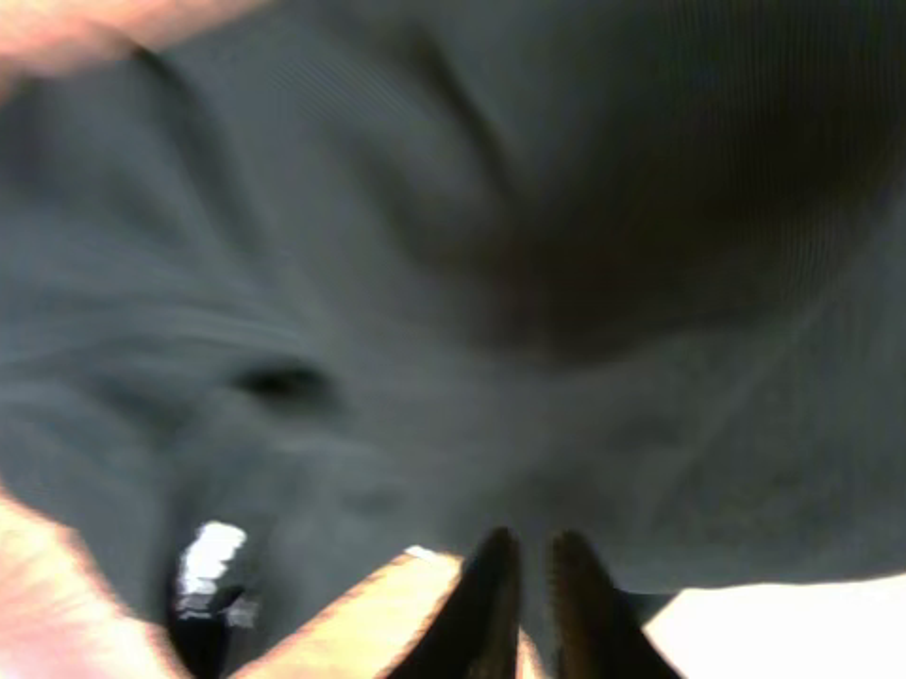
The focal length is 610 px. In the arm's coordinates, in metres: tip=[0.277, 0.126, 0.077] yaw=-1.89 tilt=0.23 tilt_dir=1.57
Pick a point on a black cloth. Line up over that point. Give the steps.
Black cloth: pixel (418, 272)
Spot straight below the gripper: (592, 352)
Error right in the image ≈ -0.042 m
Error up in the image ≈ 0.019 m
Image right, in the arm's axes = (cos(yaw), sin(yaw)) = (cos(-1.89), sin(-1.89)) = (-0.314, -0.949)
Image up, in the arm's axes = (-sin(yaw), cos(yaw)) = (0.949, -0.314)
Move = error right * image right + error up * image up = -0.042 * (-0.314, -0.949) + 0.019 * (0.949, -0.314) = (0.031, 0.034) m
New position = tip + move = (0.277, 0.126) + (0.031, 0.034) = (0.308, 0.160) m
Distance to move = sqrt(0.031^2 + 0.034^2) = 0.046 m
Lined up already (within 0.02 m)? 0.046 >= 0.02, so no
